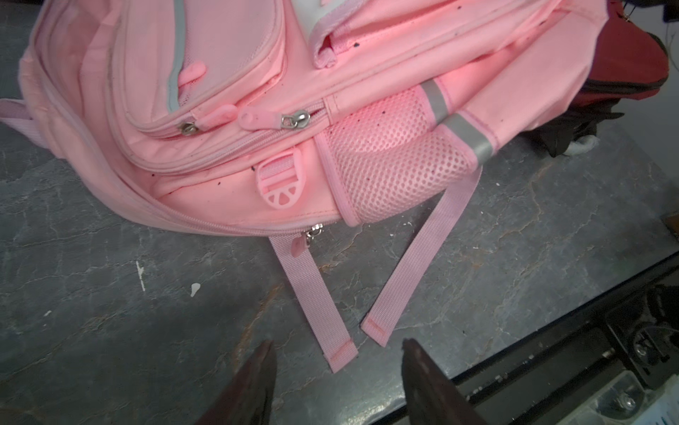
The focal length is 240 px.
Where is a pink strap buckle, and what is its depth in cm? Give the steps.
Pixel: (281, 176)
Endpoints: (256, 184), (305, 174)
Size in pixels = √((305 - 256)² + (184 - 174)²) = 50 px
True size ≈ 3.2 cm
Distance from the camera = focal length · true size / size in pixels = 240 · 3.2 / 50 = 15.4 cm
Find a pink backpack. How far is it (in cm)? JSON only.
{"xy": [274, 118], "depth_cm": 13.9}
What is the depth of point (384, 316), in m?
0.221
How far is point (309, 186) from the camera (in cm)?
14.7
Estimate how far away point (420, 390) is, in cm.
7.5
